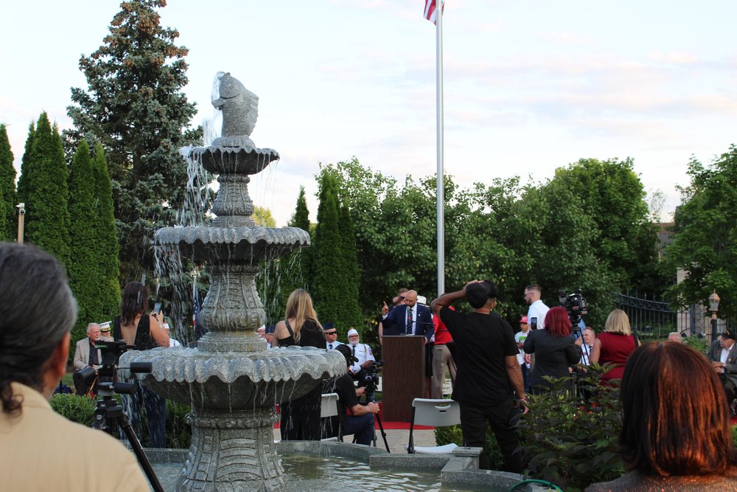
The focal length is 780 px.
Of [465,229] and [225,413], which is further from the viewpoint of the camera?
[465,229]

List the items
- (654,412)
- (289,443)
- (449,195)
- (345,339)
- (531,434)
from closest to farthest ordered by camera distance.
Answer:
(654,412)
(531,434)
(289,443)
(345,339)
(449,195)

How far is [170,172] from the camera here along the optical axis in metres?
27.6

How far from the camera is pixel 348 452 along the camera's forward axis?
8.55 metres

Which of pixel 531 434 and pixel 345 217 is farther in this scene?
pixel 345 217

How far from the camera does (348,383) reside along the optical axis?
864cm

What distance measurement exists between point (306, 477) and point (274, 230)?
2.73 meters

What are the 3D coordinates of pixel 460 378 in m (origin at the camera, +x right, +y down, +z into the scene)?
(0.89, 1.28, 7.51)

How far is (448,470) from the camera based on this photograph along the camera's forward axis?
23.2 feet

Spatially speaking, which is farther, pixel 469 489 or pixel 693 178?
pixel 693 178

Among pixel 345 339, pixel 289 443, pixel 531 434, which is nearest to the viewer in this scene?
pixel 531 434

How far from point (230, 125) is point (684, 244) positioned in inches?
1002

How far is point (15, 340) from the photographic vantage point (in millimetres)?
1592

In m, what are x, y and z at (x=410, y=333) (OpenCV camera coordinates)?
(0.74, 1.55, 13.86)

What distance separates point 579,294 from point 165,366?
6.34 meters

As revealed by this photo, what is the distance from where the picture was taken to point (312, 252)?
2792 cm

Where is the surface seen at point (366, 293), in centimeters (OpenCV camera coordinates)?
(-7, 185, 3011)

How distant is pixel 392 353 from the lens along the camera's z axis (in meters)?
13.3

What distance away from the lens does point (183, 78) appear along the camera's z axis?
28.0m

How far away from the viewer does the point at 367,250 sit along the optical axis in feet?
99.7

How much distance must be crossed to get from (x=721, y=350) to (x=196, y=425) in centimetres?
1007

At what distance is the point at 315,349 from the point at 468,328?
145 centimetres

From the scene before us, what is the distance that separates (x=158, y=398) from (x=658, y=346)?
7.28 meters
